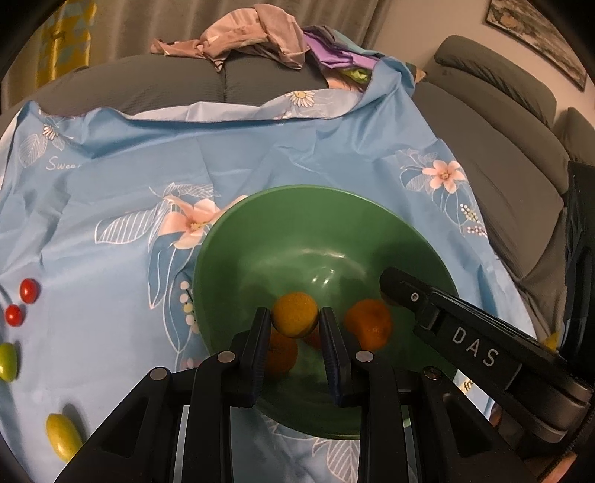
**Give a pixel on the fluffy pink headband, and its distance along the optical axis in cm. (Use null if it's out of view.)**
null

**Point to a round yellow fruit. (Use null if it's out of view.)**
(x=295, y=314)

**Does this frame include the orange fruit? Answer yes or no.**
yes

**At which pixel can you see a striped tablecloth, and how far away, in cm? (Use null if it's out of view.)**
null

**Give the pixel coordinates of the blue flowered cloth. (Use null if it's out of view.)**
(x=111, y=193)

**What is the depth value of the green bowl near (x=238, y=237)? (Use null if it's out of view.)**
It's about 18.1 cm away.

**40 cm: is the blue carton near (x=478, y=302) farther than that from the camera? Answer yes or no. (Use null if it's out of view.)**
null

